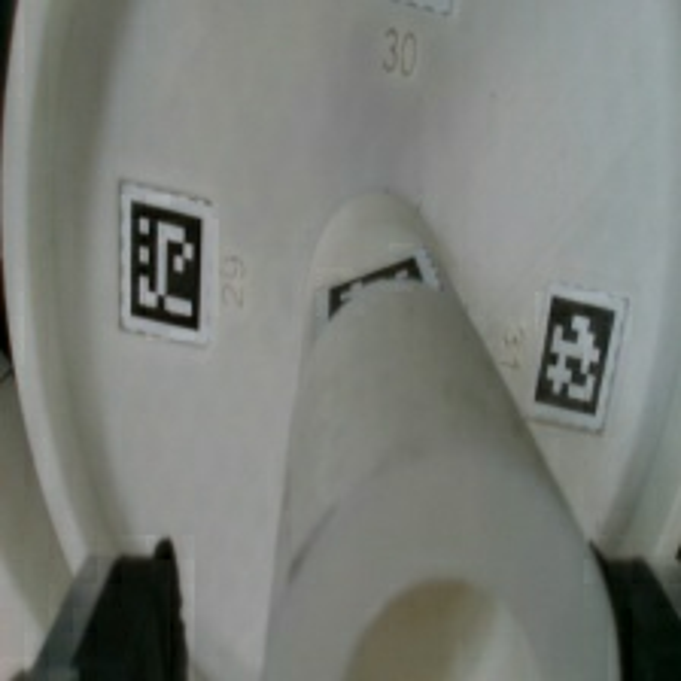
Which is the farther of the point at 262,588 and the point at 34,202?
the point at 262,588

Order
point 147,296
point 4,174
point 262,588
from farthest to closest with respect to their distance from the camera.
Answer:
point 262,588
point 147,296
point 4,174

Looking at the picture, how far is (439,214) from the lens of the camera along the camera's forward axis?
138 millimetres

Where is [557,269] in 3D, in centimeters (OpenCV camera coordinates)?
(6.2, -1.1, 14.2)

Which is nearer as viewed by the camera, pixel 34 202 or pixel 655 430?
pixel 34 202

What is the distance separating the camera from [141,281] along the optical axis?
14.0cm

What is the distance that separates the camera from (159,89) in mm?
131

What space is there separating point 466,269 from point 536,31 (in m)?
0.040

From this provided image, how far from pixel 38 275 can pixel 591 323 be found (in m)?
0.158

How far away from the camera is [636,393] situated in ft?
0.490

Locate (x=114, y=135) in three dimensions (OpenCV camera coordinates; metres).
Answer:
(-0.063, -0.031, 0.132)

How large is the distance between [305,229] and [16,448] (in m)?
0.092

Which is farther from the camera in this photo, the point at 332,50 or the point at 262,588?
the point at 262,588

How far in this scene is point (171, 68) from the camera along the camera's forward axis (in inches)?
5.10

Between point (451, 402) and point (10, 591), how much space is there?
5.23 inches

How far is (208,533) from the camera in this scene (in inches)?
6.19

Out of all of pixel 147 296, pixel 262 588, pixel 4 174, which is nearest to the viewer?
pixel 4 174

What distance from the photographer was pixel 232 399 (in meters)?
0.148

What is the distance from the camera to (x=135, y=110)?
0.131 metres

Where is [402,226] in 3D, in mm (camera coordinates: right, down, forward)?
(15, -16, 128)

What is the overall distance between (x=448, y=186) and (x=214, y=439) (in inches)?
3.28

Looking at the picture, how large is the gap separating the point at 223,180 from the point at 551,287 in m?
0.097

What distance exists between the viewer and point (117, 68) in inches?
5.07
